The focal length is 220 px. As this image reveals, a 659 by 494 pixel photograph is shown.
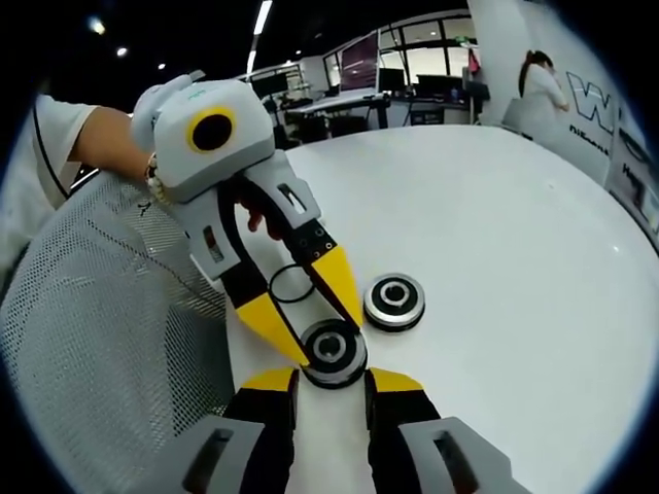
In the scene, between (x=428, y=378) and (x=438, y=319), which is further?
(x=438, y=319)

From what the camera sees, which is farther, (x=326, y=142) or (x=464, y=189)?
(x=326, y=142)

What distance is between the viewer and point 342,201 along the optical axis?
0.27m

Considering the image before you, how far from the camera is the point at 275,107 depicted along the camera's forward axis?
278.9 cm

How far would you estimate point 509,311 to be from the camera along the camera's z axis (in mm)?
126

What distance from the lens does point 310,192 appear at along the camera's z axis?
132 mm

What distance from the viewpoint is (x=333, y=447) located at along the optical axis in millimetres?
91

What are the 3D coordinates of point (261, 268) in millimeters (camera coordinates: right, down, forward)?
(-70, 5, 206)

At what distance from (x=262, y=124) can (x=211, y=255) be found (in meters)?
0.08

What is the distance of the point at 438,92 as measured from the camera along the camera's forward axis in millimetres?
1669

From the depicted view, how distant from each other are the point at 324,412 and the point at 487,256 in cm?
18.7

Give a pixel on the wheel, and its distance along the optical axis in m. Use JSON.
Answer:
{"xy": [332, 353], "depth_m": 0.120}

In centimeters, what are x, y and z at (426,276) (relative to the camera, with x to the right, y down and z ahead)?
(7.7, 1.1, 16.6)

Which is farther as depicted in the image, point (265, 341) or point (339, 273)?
point (265, 341)

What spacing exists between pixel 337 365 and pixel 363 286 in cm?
7.3

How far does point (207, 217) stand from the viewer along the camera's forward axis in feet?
0.37

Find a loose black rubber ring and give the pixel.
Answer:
(290, 283)

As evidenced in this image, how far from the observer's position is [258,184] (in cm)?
12.3

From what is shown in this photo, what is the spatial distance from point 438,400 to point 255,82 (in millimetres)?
3653
